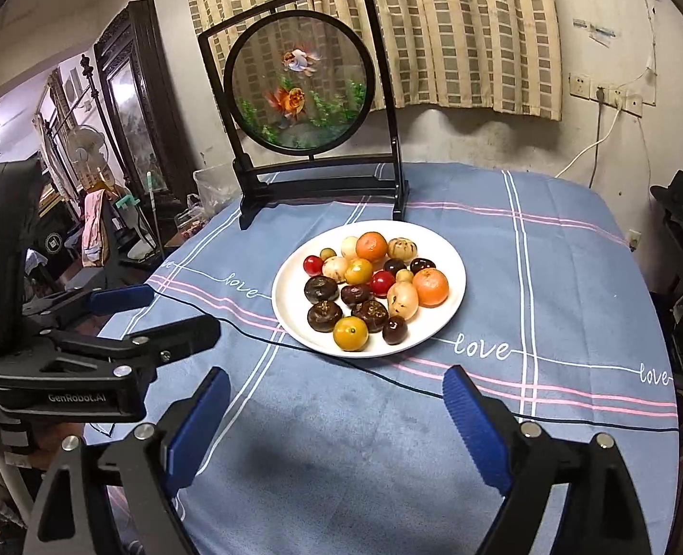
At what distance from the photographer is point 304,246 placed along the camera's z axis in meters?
0.464

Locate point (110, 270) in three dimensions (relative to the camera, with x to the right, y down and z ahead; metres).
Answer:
(-1.623, -0.072, 1.611)

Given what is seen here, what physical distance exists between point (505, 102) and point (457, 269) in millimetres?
725

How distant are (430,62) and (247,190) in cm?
78.3

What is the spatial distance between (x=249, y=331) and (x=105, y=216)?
1.934m

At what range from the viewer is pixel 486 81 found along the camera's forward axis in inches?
29.51

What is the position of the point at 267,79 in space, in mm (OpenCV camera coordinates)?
(-138, -378, 456)

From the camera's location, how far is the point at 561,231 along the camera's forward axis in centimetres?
39.1

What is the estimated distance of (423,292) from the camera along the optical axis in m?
0.342

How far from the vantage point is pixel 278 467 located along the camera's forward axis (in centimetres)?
24.4

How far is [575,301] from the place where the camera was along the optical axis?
11.64 inches

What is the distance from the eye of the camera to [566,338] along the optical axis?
10.48 inches

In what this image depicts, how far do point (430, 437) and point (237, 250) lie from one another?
0.473 m

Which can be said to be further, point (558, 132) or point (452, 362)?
point (558, 132)

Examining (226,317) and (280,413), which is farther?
(226,317)

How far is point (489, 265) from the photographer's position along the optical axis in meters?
0.384

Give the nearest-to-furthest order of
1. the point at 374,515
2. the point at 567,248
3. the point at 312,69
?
the point at 374,515
the point at 567,248
the point at 312,69
